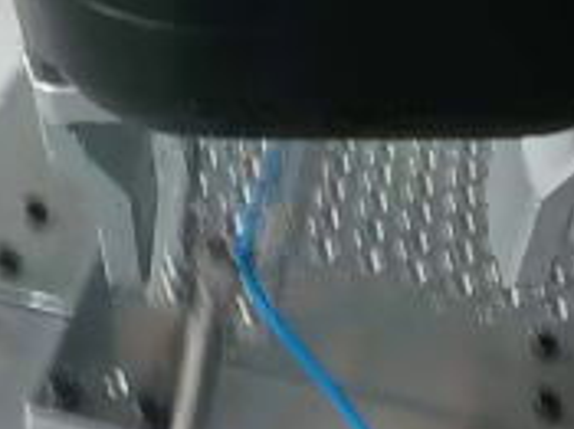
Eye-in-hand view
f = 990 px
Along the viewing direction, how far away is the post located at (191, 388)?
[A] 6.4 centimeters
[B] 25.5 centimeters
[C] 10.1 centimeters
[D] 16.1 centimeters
[B] 25.5 centimeters
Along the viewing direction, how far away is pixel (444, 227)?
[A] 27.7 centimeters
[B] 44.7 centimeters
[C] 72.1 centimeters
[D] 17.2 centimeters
[B] 44.7 centimeters
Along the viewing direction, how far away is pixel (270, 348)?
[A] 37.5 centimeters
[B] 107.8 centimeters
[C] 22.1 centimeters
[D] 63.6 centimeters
[A] 37.5 centimeters
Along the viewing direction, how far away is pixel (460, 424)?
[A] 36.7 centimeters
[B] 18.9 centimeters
[A] 36.7 centimeters
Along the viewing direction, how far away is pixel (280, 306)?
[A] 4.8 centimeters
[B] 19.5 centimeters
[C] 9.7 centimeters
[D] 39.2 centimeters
[D] 39.2 centimeters
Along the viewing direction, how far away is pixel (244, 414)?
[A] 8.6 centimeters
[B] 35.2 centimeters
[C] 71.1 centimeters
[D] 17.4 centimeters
[B] 35.2 centimeters
